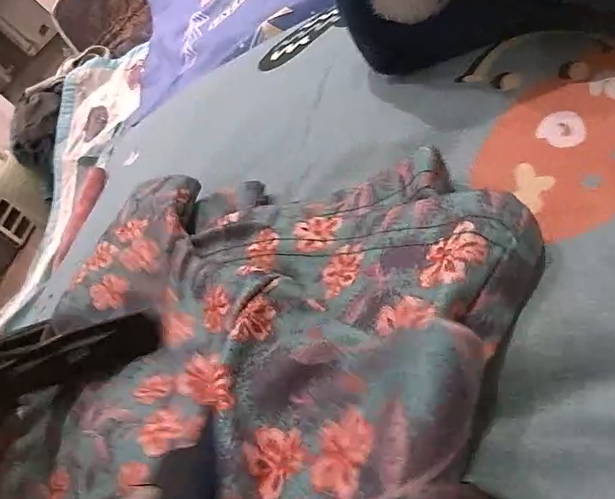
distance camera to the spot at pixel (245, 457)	97 millimeters
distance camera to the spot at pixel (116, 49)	1204 millimeters
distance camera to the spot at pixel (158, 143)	381 millimeters
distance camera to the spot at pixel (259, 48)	395 millimeters
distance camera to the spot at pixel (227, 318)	128 millimeters
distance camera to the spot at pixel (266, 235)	155 millimeters
